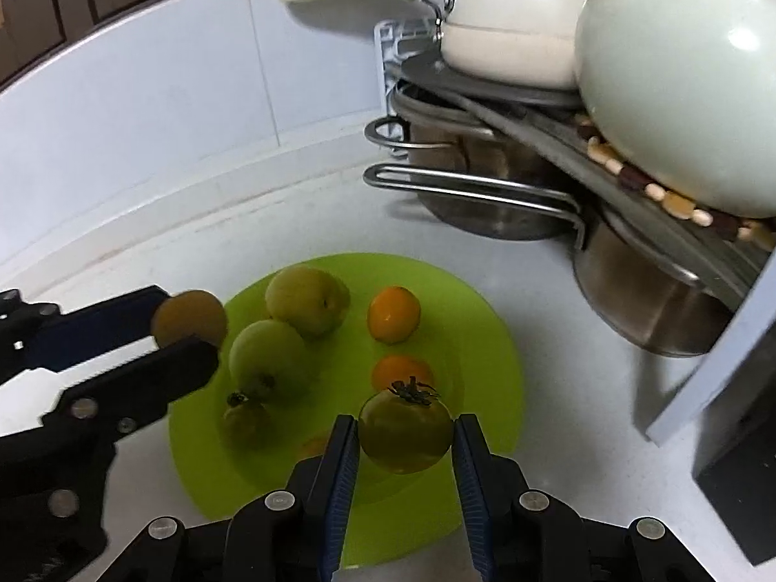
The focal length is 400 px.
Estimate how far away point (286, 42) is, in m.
0.319
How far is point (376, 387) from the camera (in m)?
0.223
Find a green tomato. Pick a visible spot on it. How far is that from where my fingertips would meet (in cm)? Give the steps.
Where the fingertips would meet: pixel (409, 427), depth ≈ 12.9 cm
Green tomato: pixel (405, 432), depth ≈ 11.0 cm
Ahead = object depth − fingertip depth = 11.0 − 12.9 = -1.9 cm
Right of the fingertips ≈ -0.1 cm
Down from the fingertips ≈ -0.4 cm
Distance = √(ahead² + right² + down²) = √((-1.9)² + (-0.1)² + (-0.4)²) = 1.9 cm
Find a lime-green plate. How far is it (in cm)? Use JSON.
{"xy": [398, 513], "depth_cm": 18.1}
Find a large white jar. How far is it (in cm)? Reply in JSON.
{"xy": [684, 77], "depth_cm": 10.3}
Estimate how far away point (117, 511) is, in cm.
18.7
